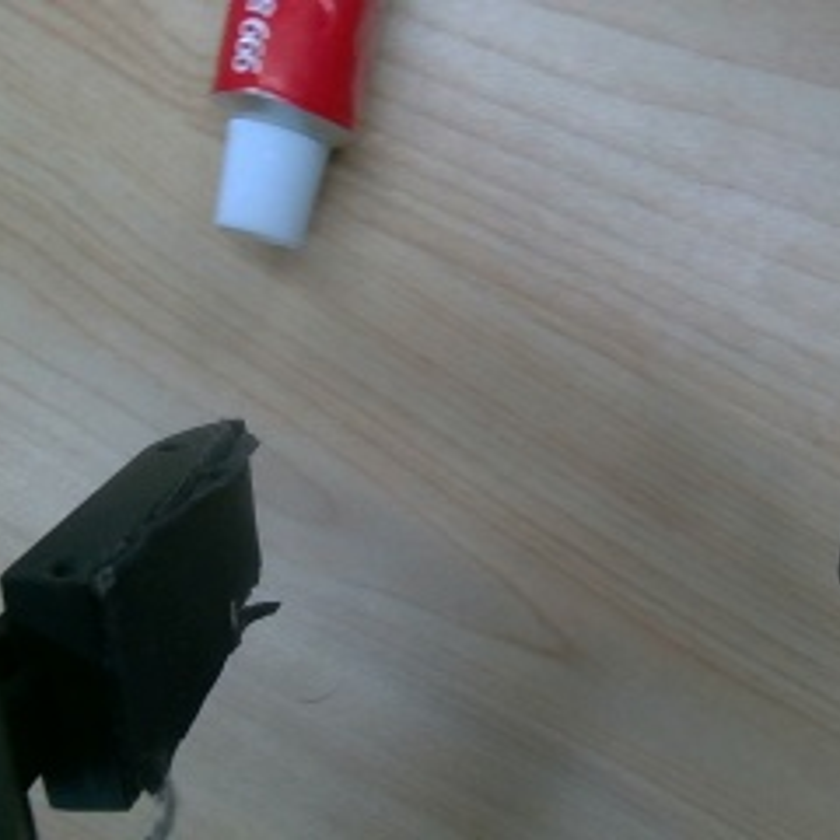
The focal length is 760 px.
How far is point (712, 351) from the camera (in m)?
0.129
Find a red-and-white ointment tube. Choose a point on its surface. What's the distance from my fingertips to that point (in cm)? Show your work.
Where the fingertips would meet: pixel (548, 463), depth ≈ 11.2 cm
Red-and-white ointment tube: pixel (295, 43), depth ≈ 10.4 cm
Forward = object depth - fingertip depth = 10.4 - 11.2 = -0.8 cm
Right of the fingertips ≈ -3.5 cm
Down from the fingertips ≈ -5.8 cm
Total distance = sqrt(forward^2 + right^2 + down^2) = sqrt((-0.8)^2 + (-3.5)^2 + (-5.8)^2) = 6.8 cm
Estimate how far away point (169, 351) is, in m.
0.131
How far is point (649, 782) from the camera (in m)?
0.141
